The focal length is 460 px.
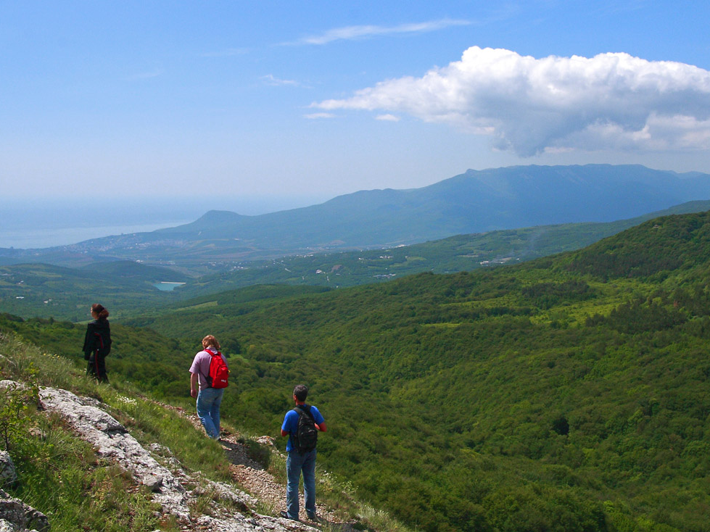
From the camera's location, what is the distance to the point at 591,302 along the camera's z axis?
73404 millimetres

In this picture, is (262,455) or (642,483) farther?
(642,483)

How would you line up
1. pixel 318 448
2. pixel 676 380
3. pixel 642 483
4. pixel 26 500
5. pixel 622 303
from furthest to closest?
pixel 622 303 > pixel 676 380 > pixel 642 483 > pixel 318 448 > pixel 26 500

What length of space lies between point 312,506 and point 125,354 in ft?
119

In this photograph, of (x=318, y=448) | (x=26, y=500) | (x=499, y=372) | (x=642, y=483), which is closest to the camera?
(x=26, y=500)

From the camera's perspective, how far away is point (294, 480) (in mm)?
6883

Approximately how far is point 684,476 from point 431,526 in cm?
3363

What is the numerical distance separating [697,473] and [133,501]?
43018mm

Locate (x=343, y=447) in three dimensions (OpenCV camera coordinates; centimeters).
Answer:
(-39, 694, 1777)

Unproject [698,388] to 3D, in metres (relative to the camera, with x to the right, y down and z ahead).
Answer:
(32.02, 11.45, 40.67)

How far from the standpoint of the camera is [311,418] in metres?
7.06

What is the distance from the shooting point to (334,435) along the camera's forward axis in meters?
20.0

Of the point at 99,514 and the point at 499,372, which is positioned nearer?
the point at 99,514

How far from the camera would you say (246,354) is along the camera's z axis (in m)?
60.4

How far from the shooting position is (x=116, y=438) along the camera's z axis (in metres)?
6.90

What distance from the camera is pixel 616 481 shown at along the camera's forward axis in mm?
36330

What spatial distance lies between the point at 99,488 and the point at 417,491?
10303mm

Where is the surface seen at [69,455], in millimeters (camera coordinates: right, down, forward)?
(-3376, 2270, 5845)

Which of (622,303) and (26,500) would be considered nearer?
(26,500)

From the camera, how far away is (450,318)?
7781cm

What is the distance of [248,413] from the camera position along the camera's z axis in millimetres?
17007

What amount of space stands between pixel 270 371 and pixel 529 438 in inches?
1041

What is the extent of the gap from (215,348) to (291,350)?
209 feet
